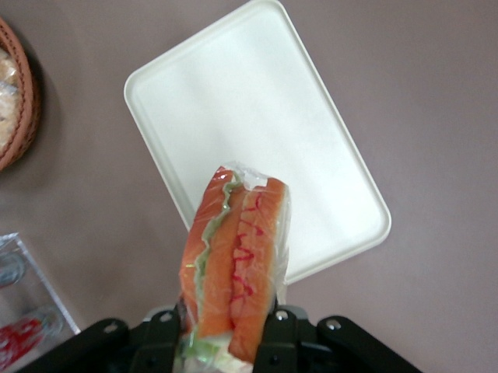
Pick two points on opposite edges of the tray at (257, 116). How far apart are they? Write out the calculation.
Real size ≈ 27.3 cm
Edge pixels: (171, 196), (337, 110)
Size in pixels = sqrt((337 - 171)^2 + (196 - 110)^2) = 187 px
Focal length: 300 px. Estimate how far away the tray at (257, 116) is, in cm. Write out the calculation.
Distance from the camera = focal length * real size / size in pixels = 300 * 27.3 / 187 = 43.8 cm
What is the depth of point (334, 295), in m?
0.429
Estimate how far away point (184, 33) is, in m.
0.446
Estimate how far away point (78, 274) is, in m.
0.484
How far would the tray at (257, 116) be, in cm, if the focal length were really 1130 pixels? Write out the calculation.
Distance from the camera = focal length * real size / size in pixels = 1130 * 27.3 / 187 = 165.0 cm
